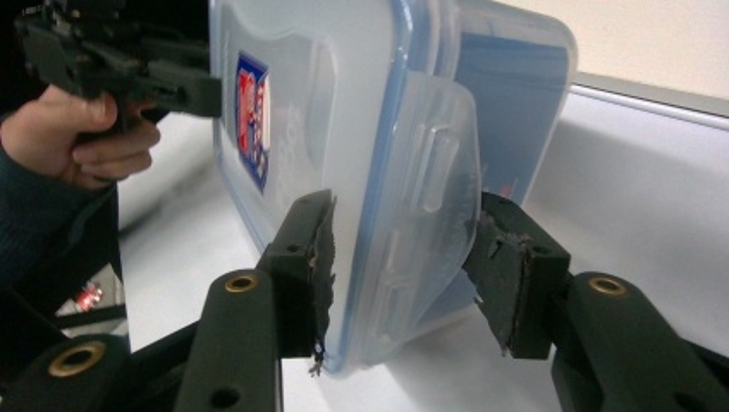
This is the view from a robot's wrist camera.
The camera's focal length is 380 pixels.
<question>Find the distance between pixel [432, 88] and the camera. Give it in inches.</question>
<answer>About 3.1 in.</answer>
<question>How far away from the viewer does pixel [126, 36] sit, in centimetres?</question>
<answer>About 24.1 cm.</answer>
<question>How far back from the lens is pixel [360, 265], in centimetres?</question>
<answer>9.2 cm from the camera.</answer>
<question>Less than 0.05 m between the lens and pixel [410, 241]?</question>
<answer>No.</answer>
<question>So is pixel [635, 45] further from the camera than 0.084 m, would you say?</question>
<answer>Yes.</answer>
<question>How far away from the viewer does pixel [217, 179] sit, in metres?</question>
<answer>0.322 m.</answer>
